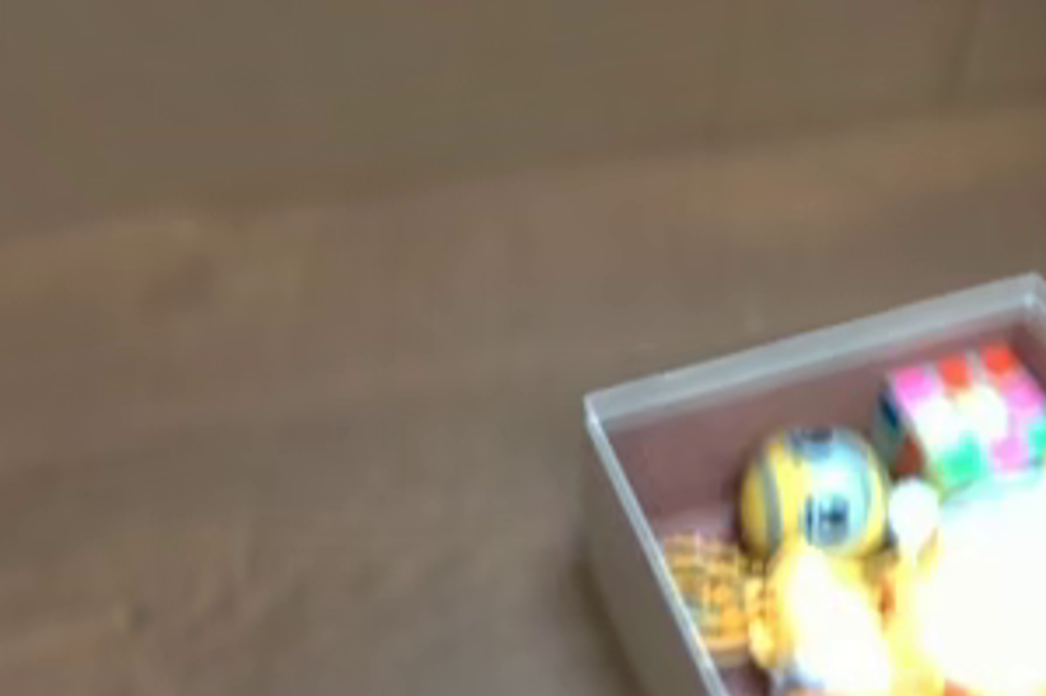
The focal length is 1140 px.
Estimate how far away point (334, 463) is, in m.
0.504
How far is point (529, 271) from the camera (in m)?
0.585
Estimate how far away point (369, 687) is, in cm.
43.3
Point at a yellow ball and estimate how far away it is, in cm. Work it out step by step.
Position in the image: (813, 487)
Edges: (743, 491), (886, 491)
Apparent size = 886 - 743 = 143 px
Actual size ~ 5.4 cm
Depth = focal length * actual size / apparent size = 1140 * 5.4 / 143 = 43.0 cm
